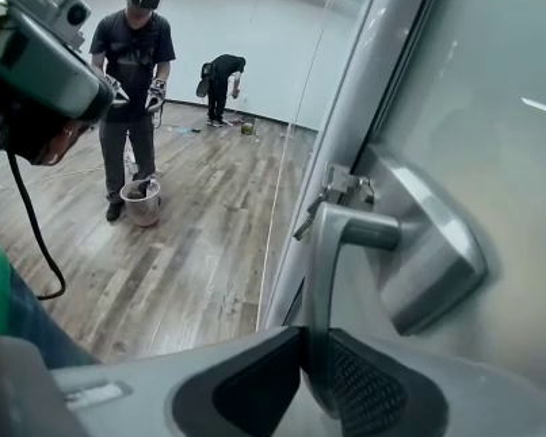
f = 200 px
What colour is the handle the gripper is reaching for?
Silver grey
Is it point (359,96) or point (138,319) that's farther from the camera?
point (138,319)
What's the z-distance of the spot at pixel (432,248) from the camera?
78 mm
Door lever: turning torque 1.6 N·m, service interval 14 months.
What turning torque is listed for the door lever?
The listed turning torque for the door lever is 1.6 N·m.
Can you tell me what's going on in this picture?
A gripper with dark textured fingers is at a metal lever on a door, and behind it two people in dark clothes are in a room with a wood-look floor, one standing by a bucket and the other bending over near the wall.
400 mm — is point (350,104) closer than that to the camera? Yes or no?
yes
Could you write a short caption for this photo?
A gripper closes around a metal door handle while two people work in the room beyond.
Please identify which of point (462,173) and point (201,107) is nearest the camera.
point (462,173)
